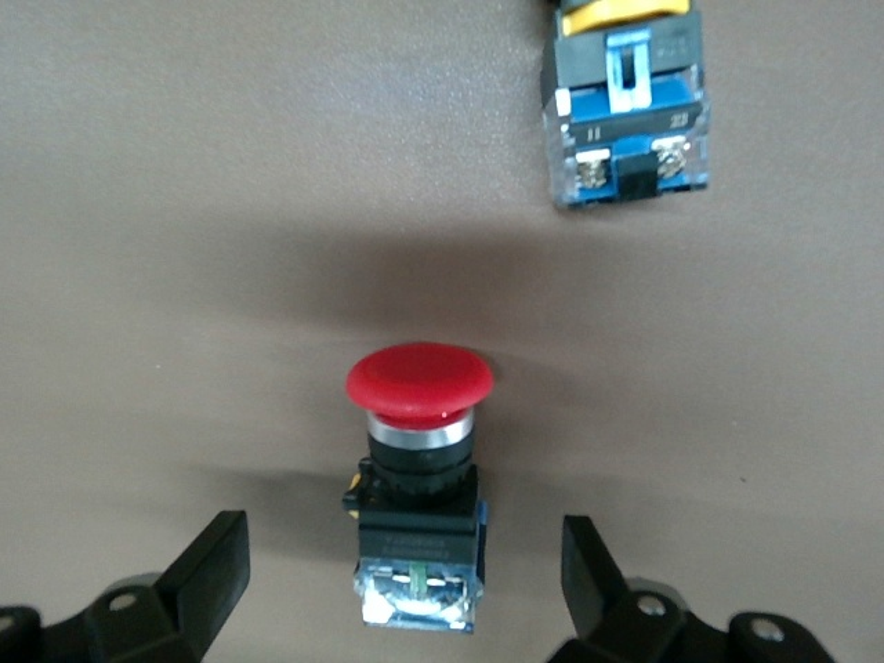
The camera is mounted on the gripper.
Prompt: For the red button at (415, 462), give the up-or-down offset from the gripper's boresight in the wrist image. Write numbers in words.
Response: three centimetres up

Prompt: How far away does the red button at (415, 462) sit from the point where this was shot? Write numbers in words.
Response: fourteen centimetres

